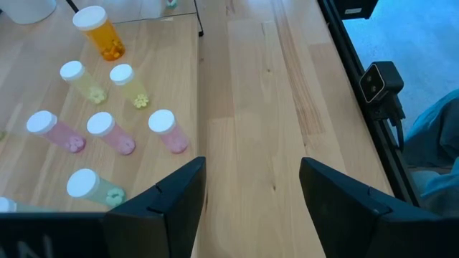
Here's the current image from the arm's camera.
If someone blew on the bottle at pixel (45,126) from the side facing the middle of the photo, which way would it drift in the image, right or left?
Left
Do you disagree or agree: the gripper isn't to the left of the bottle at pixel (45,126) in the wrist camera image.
Agree
